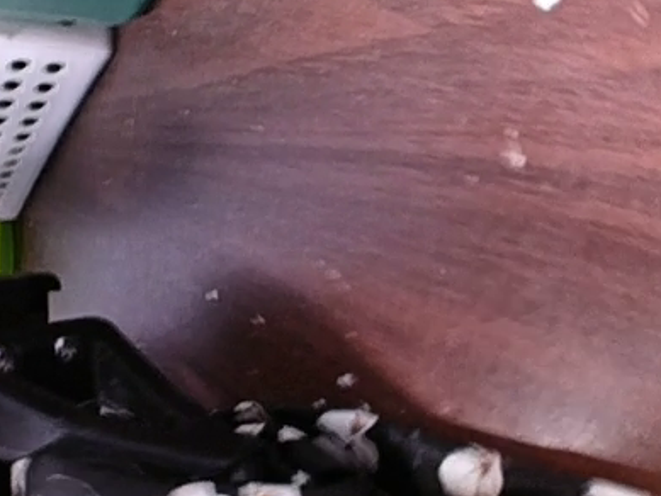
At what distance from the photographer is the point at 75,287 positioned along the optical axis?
0.817 ft

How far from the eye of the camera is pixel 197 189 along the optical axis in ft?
0.53

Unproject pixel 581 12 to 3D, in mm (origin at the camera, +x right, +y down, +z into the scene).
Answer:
(38, -36, 76)

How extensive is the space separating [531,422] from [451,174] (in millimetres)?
42

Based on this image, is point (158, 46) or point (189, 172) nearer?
point (189, 172)

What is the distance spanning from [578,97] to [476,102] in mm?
18

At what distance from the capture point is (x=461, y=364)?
0.301 ft

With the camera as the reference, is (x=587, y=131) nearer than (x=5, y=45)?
Yes

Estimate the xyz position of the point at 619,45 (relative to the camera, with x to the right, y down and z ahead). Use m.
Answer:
(0.041, -0.029, 0.072)

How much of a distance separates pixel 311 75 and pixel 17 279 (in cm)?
10.5

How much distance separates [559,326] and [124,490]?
0.08 meters

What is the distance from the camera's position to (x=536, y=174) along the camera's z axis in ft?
0.27

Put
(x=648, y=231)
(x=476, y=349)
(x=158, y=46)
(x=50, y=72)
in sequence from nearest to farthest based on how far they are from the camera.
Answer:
(x=648, y=231) < (x=476, y=349) < (x=158, y=46) < (x=50, y=72)

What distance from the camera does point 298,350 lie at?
0.12 m

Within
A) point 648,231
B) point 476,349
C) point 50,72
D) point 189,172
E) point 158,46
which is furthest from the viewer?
point 50,72

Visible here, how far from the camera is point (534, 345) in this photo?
0.268 feet

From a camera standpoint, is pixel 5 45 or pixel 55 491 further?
pixel 5 45

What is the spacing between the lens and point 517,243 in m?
0.09

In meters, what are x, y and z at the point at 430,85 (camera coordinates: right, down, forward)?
(0.018, -0.029, 0.098)

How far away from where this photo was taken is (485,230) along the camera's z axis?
8.9 cm

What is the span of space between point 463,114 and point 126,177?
0.481ft

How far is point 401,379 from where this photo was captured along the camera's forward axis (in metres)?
0.10

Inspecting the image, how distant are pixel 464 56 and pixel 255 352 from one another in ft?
0.27
